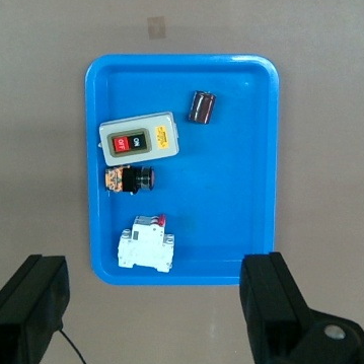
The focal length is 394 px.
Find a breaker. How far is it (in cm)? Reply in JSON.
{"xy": [147, 244], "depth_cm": 55.5}
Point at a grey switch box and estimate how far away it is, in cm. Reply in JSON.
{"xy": [139, 139], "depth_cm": 51.4}
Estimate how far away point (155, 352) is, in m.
0.620
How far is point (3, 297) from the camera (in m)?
0.127
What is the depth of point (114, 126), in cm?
51.3
